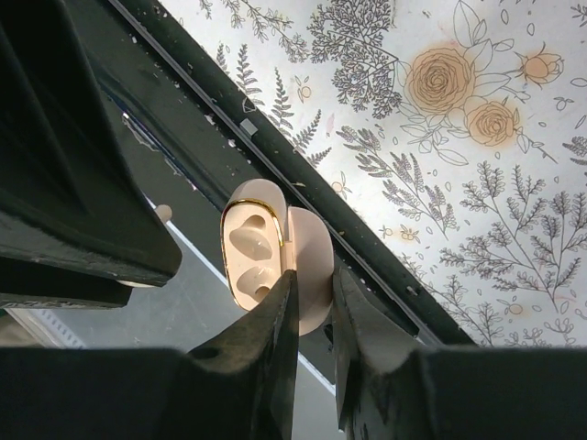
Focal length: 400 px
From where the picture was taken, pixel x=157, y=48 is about 32.3 cm away.
